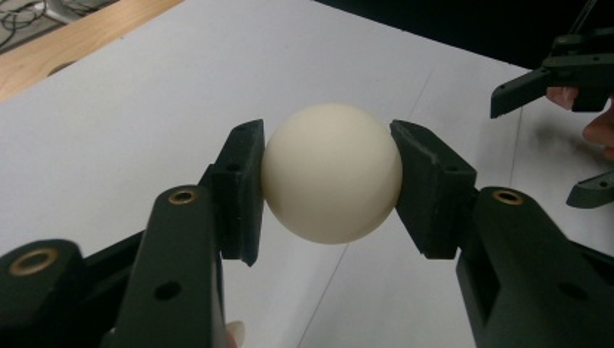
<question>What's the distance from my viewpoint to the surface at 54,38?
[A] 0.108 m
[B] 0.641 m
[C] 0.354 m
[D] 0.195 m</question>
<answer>C</answer>
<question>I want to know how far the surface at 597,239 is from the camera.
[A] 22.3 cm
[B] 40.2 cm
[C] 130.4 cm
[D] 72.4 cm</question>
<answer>A</answer>
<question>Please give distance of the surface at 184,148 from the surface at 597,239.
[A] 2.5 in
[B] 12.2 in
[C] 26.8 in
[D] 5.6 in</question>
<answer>B</answer>
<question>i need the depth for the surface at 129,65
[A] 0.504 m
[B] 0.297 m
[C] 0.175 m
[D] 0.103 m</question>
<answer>B</answer>
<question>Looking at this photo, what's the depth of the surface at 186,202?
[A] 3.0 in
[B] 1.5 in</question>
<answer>A</answer>
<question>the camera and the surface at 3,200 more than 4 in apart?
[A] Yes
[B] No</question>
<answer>A</answer>
